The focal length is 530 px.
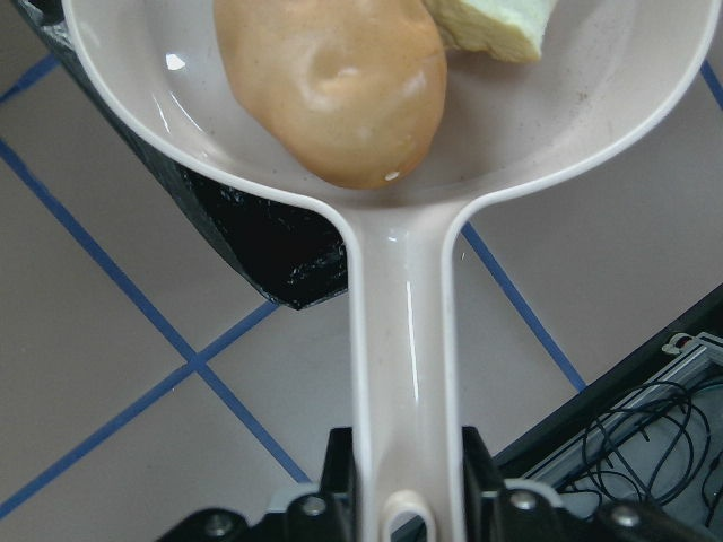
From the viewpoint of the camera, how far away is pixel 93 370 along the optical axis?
424mm

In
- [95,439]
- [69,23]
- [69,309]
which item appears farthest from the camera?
[95,439]

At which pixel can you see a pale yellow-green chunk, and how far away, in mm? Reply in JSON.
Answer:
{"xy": [491, 28], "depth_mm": 189}

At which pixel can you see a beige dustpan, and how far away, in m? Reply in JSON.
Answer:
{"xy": [402, 305], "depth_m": 0.141}

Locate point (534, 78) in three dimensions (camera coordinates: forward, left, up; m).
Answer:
(0.201, -0.065, 0.074)

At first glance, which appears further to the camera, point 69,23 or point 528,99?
point 528,99

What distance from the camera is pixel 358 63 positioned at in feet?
0.520

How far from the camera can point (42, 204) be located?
39.2 cm

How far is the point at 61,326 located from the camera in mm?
412

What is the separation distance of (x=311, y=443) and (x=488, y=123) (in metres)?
0.360

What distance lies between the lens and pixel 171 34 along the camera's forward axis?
0.193 m

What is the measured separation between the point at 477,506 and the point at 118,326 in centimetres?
37.1

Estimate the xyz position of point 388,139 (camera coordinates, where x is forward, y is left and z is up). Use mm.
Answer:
(164, -8, 41)

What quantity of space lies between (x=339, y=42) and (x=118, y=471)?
16.69 inches

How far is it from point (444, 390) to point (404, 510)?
3.1 cm

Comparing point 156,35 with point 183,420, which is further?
point 183,420

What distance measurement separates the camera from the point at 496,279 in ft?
1.490

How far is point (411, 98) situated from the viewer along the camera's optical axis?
0.163 meters

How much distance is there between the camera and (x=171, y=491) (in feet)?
1.490
